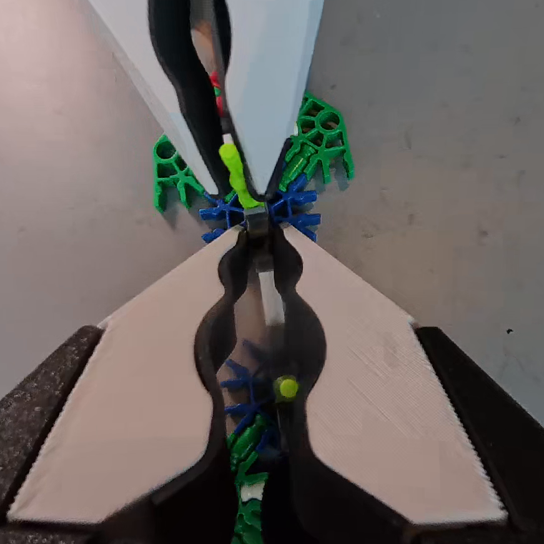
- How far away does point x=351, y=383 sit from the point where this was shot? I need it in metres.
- 0.084 metres.
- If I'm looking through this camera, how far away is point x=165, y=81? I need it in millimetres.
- 115 millimetres.
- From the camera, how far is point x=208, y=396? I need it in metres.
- 0.081 metres.
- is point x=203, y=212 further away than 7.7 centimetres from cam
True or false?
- True.
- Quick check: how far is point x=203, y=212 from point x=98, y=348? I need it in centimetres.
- 7.8 centimetres.
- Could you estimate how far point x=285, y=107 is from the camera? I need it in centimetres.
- 11.6 centimetres.
